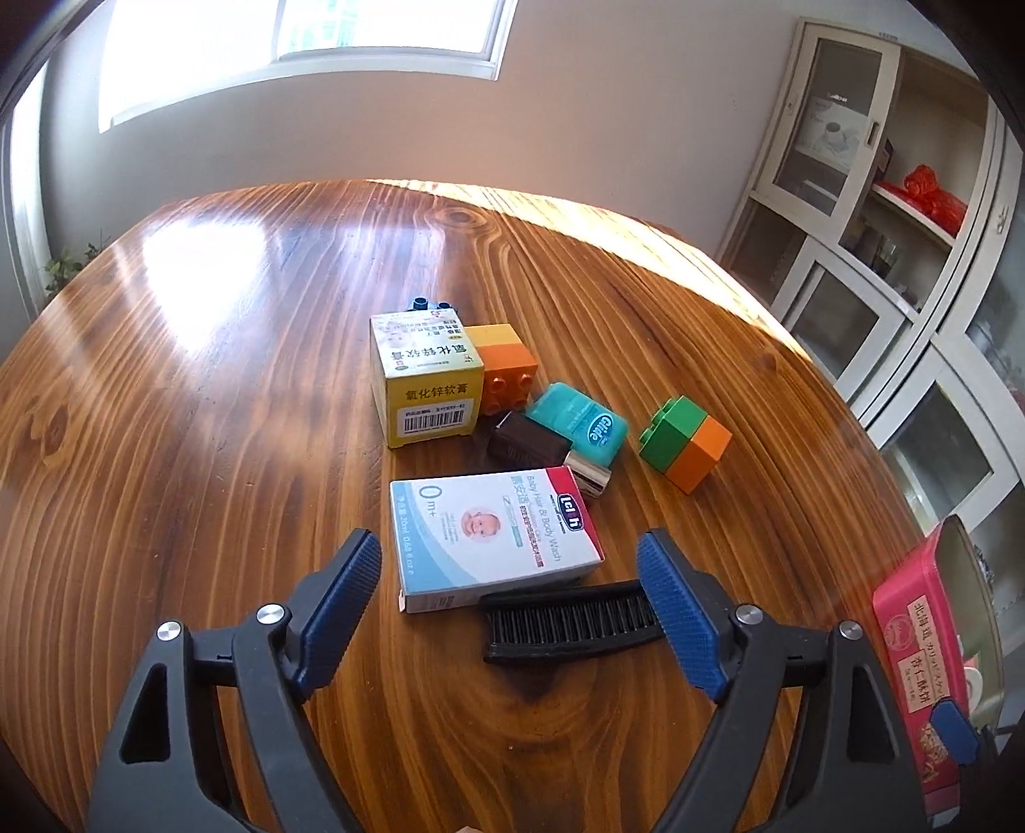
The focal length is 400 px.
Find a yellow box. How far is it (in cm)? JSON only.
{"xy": [426, 391], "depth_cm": 16.5}
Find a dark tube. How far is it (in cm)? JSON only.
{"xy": [545, 452], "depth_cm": 17.9}
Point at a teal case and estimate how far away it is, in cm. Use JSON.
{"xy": [580, 423], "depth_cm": 19.8}
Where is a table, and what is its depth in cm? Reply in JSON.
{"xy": [225, 417], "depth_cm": 17.4}
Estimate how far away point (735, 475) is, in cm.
22.2
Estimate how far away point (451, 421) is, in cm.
18.6
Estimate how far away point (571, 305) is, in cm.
32.1
